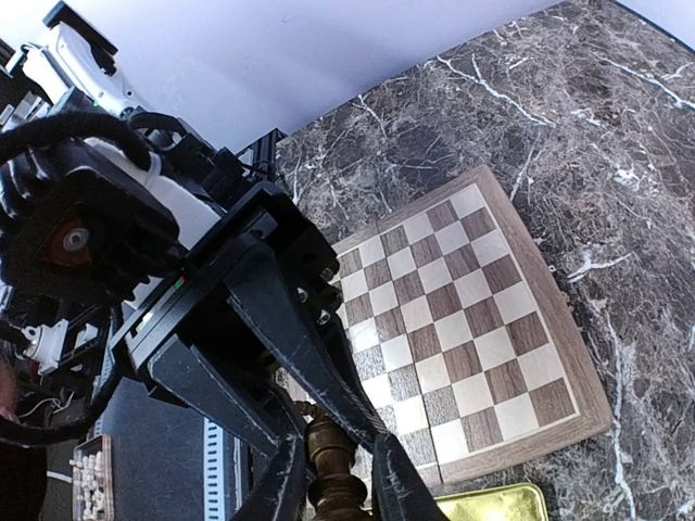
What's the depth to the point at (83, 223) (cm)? The point at (83, 223) sits about 7.1 centimetres away.
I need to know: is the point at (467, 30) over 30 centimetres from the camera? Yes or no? Yes.
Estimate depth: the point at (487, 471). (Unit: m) The camera is 0.242 metres from the point at (487, 471).
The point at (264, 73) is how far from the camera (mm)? The point at (264, 73) sits about 641 millimetres away.
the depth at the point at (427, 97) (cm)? Roughly 53.8 centimetres from the viewpoint.
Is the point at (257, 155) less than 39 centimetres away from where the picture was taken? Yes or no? No.
